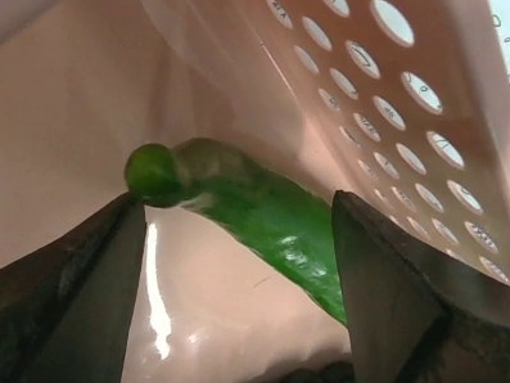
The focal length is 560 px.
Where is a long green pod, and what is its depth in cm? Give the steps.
Pixel: (199, 176)
Edge pixels: (237, 239), (277, 173)
Size in pixels = √((277 − 237)² + (239 − 173)²) = 77 px
Real size ≈ 2.1 cm
Depth = focal length × real size / size in pixels = 560 × 2.1 / 77 = 15.3 cm
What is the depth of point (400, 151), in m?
0.127
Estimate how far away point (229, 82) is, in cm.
15.4
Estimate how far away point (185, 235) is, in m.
0.172
